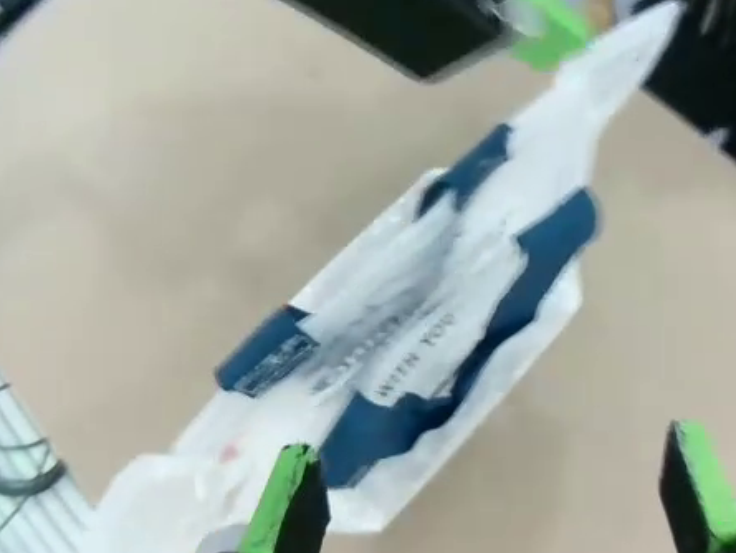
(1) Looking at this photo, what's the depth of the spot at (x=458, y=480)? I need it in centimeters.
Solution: 43.5 centimeters
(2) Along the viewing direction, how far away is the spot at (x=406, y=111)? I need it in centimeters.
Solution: 51.5 centimeters
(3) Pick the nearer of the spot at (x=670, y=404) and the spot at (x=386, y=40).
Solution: the spot at (x=386, y=40)
